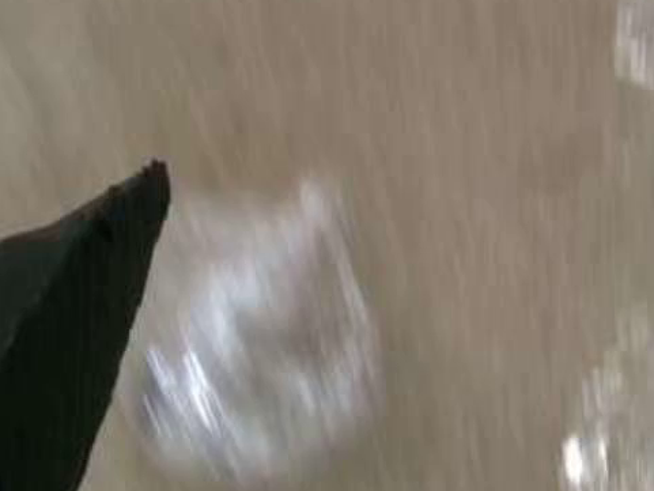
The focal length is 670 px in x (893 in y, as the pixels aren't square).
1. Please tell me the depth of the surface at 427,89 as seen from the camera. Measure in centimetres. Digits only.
35.2
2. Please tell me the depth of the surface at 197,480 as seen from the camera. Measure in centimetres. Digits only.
34.2
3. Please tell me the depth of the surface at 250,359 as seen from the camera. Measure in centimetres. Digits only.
34.6
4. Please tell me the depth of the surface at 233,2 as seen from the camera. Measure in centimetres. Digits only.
38.3
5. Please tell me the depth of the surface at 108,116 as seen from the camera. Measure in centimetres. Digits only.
38.5
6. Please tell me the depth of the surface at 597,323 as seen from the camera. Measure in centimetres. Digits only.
31.6
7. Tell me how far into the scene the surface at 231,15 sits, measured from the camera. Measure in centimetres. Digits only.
38.2
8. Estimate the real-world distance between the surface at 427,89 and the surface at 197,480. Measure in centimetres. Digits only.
19.2
